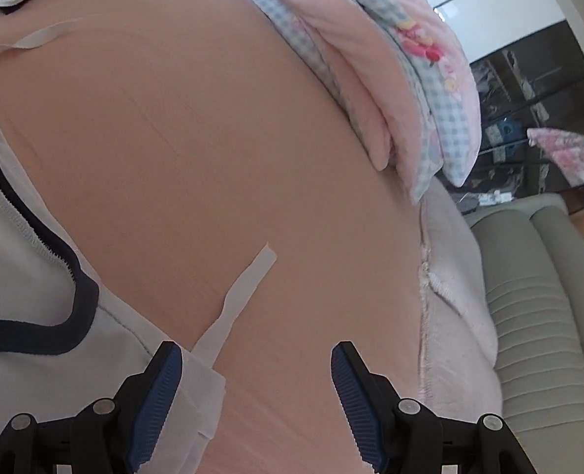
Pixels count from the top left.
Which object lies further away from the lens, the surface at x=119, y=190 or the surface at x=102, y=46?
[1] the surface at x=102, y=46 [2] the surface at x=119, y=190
1
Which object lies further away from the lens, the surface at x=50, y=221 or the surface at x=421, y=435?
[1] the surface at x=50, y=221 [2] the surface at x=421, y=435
1
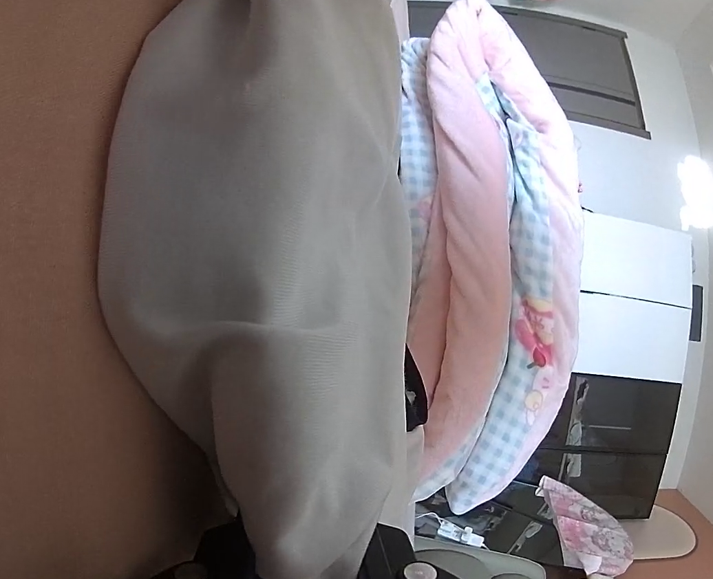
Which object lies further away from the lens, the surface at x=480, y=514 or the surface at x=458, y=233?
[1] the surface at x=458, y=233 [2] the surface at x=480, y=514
2
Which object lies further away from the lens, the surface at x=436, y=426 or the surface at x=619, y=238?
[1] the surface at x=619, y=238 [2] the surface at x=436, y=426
1
